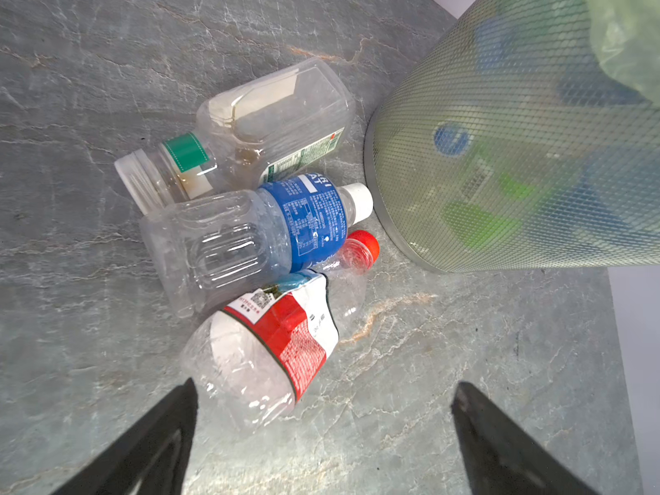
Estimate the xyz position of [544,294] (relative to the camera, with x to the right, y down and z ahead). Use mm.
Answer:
(327, 67, 443)

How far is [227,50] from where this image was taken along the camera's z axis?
237 mm

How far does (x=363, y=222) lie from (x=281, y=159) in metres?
0.121

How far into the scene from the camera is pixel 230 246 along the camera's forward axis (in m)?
0.155

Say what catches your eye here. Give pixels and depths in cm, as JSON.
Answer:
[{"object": "bin", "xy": [517, 149], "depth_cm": 17.5}]

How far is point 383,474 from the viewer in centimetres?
25.2

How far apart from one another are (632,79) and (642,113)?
0.65 inches

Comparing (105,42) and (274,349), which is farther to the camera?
(105,42)

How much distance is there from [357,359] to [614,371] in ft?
1.876

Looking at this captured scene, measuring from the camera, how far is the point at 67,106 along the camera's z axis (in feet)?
0.570

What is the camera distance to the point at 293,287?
0.170 metres

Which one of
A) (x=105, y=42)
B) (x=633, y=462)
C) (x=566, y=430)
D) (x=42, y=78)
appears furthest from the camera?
(x=633, y=462)

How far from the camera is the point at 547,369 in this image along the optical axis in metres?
0.414

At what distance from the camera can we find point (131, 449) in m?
0.064

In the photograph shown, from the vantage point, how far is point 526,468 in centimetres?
6.4

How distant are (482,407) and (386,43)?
0.385 metres

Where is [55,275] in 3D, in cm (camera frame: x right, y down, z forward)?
(-16.5, 1.6, 15.9)

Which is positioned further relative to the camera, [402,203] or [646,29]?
[402,203]
